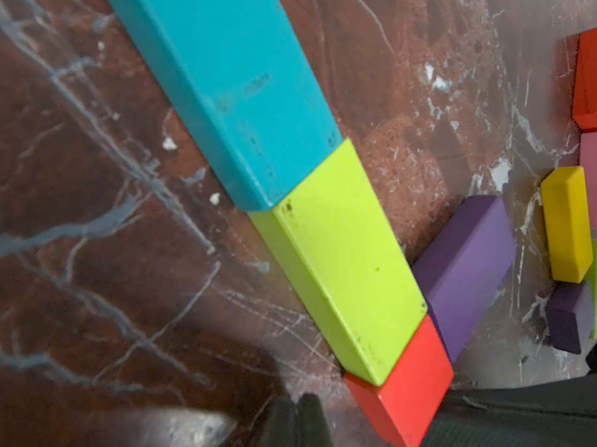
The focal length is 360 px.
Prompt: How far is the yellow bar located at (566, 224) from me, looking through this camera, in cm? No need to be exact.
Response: Depth: 20 cm.

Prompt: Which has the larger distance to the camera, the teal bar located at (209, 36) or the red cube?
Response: That would be the red cube.

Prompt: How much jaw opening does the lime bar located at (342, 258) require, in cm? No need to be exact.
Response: Around 3 cm, I'd say.

